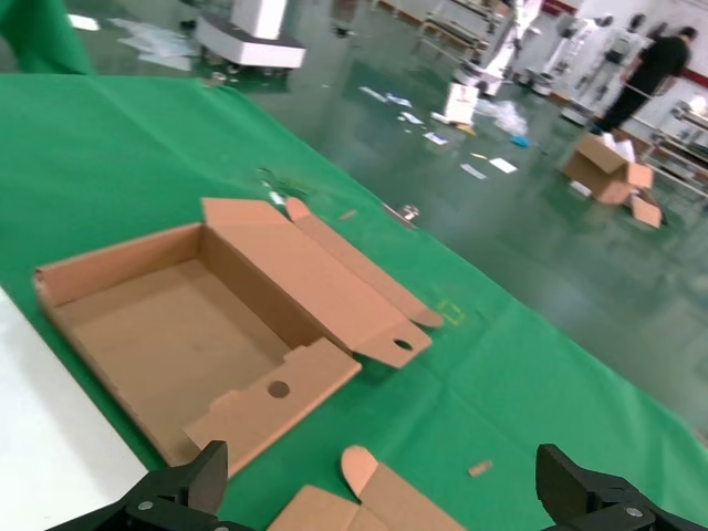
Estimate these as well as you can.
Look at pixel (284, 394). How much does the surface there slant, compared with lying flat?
4 deg
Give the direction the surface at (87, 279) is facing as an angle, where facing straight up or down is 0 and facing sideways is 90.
85 deg
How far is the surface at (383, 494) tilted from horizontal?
4 deg
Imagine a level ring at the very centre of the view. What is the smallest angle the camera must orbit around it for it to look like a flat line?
34 deg
